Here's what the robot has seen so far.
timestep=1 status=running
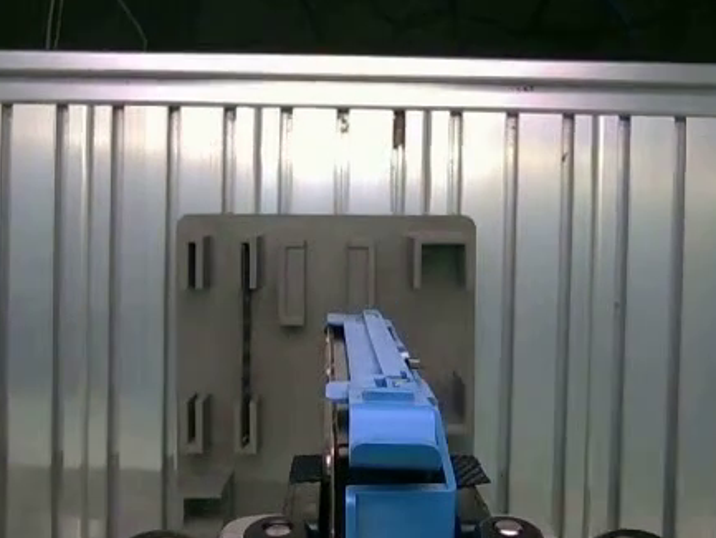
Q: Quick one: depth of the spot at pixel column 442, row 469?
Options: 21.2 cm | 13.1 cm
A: 13.1 cm
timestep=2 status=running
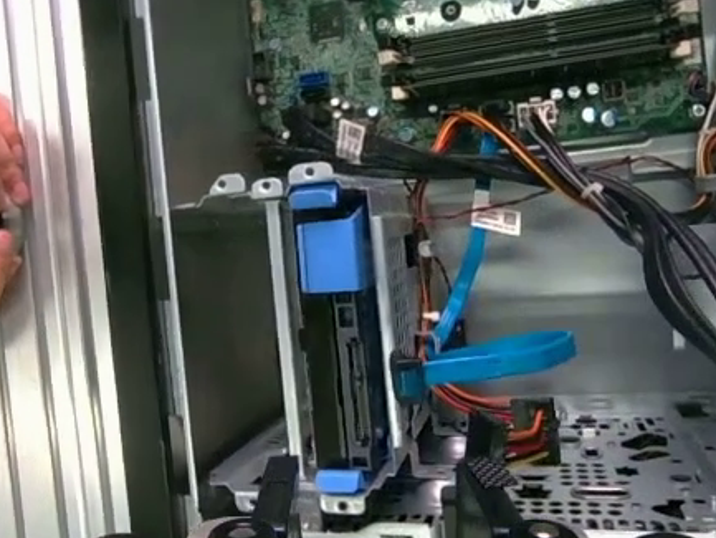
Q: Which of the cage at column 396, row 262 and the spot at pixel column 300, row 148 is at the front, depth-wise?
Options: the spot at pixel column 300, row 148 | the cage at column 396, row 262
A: the cage at column 396, row 262
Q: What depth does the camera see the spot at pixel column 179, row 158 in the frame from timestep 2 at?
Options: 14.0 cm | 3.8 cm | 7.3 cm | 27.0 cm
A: 27.0 cm
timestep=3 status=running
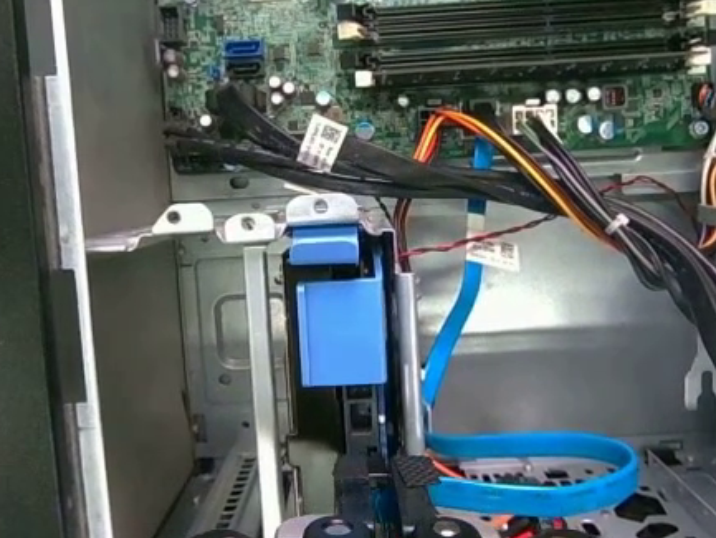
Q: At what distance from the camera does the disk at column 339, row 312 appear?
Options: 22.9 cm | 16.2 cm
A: 16.2 cm
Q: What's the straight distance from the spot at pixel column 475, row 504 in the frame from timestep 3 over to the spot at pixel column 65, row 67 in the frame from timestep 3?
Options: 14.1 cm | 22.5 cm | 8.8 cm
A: 14.1 cm
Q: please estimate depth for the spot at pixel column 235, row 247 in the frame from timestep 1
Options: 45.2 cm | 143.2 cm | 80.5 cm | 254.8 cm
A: 45.2 cm
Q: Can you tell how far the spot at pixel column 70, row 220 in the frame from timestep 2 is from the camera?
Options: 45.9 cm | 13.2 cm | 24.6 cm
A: 45.9 cm
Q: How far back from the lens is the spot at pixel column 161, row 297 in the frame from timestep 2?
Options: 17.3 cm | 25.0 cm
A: 25.0 cm
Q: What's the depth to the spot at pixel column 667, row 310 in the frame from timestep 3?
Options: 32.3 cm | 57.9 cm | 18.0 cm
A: 32.3 cm
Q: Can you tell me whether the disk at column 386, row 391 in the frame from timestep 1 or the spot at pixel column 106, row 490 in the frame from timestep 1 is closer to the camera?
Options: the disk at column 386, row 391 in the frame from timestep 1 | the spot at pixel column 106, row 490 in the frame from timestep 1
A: the disk at column 386, row 391 in the frame from timestep 1
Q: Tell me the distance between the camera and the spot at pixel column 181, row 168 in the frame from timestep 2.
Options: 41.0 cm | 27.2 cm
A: 27.2 cm
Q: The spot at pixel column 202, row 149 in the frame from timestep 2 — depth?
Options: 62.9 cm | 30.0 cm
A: 30.0 cm
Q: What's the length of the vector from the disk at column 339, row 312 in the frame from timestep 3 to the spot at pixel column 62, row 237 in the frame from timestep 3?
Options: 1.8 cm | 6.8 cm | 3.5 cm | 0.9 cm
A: 6.8 cm
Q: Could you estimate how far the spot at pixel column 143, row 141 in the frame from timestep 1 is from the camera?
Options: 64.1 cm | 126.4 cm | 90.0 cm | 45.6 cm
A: 45.6 cm
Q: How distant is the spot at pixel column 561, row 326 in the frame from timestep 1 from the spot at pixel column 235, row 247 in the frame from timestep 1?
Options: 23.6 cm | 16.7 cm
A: 23.6 cm
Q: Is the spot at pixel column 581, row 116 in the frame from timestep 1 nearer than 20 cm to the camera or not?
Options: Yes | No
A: No
